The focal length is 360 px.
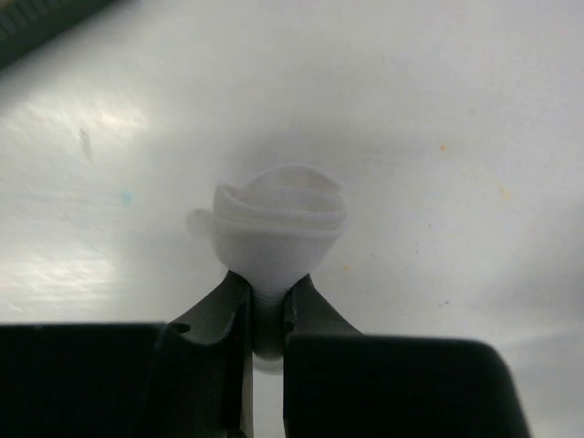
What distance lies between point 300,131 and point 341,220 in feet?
0.206

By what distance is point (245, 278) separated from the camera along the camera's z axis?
112 millimetres

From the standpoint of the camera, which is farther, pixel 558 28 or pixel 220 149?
pixel 558 28

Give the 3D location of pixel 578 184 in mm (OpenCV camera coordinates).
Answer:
(244, -31, 299)

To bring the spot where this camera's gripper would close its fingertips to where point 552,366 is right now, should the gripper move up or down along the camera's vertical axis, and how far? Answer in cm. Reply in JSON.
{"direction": "down", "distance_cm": 11.9}

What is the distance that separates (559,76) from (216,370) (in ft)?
1.107

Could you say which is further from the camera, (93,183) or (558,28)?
(558,28)

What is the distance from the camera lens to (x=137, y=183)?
0.198m

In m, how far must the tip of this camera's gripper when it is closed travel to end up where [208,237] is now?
0.079

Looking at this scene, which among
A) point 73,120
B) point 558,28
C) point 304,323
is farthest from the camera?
point 558,28

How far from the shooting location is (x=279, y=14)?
203 mm

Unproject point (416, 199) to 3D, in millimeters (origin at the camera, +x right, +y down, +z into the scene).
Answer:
(89, -16, 253)

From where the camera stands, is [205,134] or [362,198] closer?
[205,134]

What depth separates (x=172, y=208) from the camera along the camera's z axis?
0.206 metres

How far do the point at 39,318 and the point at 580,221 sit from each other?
0.411 m

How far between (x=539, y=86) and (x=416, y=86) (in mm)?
109

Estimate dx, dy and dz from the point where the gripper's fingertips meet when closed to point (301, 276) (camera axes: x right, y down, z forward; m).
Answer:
(0.009, 0.000, -0.031)

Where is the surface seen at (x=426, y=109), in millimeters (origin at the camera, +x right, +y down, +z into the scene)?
(93, -76, 242)

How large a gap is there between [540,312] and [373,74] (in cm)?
25.9

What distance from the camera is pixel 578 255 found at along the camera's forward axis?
0.315m

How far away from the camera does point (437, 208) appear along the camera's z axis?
0.853 feet

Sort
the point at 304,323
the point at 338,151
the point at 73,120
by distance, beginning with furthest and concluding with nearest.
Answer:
the point at 338,151, the point at 73,120, the point at 304,323

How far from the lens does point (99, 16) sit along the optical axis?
0.172 metres

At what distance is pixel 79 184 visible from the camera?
0.622 ft

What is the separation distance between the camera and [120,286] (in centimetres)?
20.5

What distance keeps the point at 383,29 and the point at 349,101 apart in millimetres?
50

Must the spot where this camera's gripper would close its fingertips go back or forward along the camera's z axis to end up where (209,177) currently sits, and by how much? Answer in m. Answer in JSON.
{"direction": "forward", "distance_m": 0.059}
